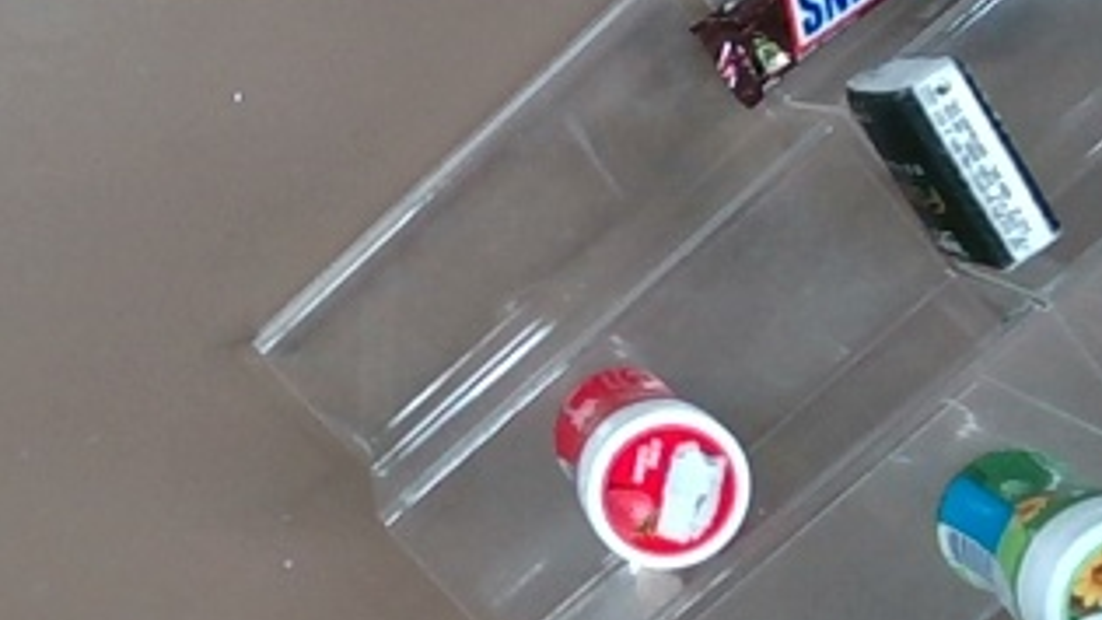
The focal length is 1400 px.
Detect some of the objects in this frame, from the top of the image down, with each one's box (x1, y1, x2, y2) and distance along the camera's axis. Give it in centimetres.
1. black small box: [847, 56, 1060, 270]; 43.4 cm
2. red can: [556, 364, 752, 571]; 41.1 cm

